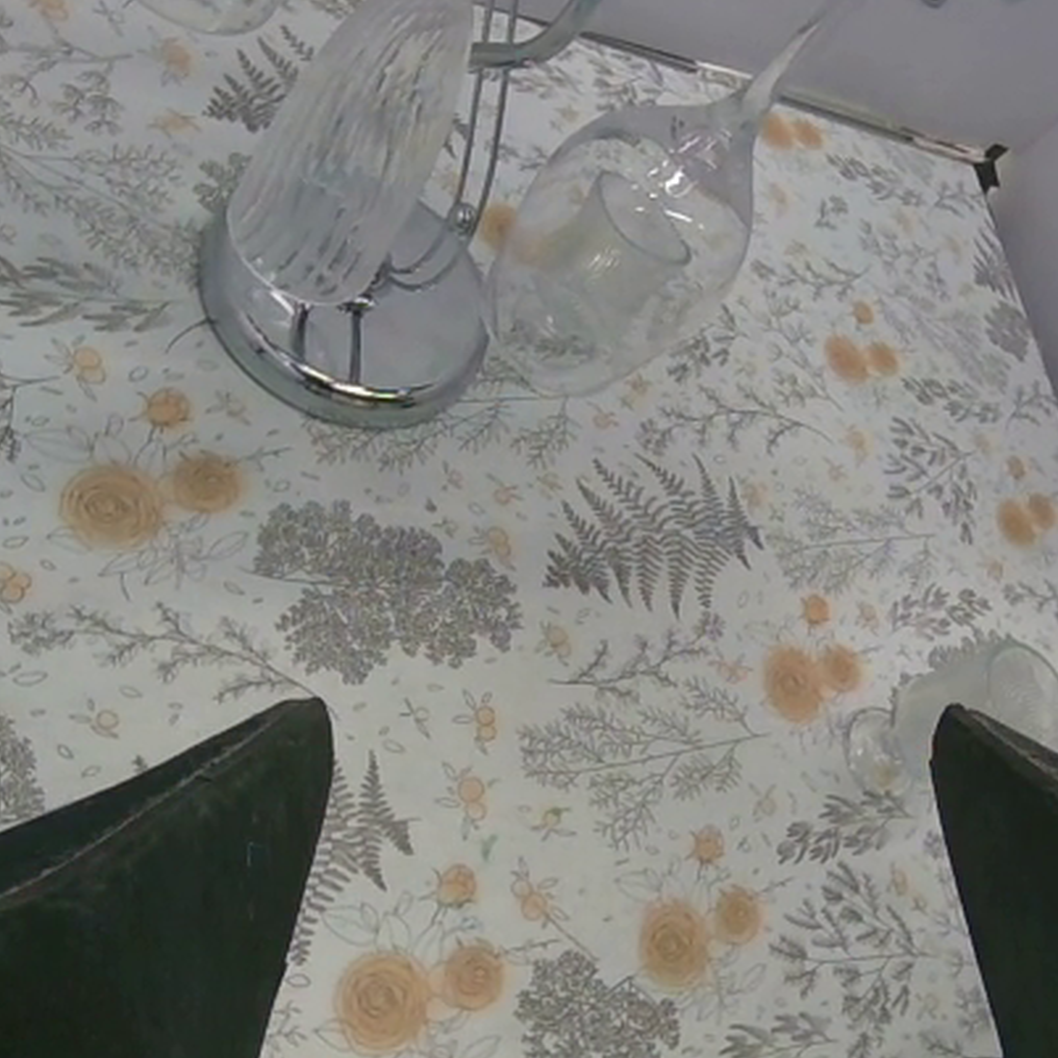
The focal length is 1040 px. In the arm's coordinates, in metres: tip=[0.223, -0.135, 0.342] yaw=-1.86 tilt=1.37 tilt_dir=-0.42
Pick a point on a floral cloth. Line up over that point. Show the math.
Floral cloth: pixel (619, 946)
Going straight down, the gripper lands at: (189, 963)
Offset right in the picture ≈ 0.190 m
Offset up in the picture ≈ 0.021 m
Picture right, in the arm's axes = (cos(yaw), sin(yaw)) = (cos(-1.86), sin(-1.86)) = (-0.285, -0.958)
Picture up, in the arm's axes = (-sin(yaw), cos(yaw)) = (0.958, -0.285)
Move = offset right × picture right + offset up × picture up = 0.190 × (-0.285, -0.958) + 0.021 × (0.958, -0.285) = (-0.034, -0.188) m
New position = tip + move = (0.223, -0.135) + (-0.034, -0.188) = (0.189, -0.323) m
Distance to move = √((-0.034)² + (-0.188)²) = 0.191 m
Lined up to begin with (within 0.02 m)? 0.191 ≥ 0.02, so no
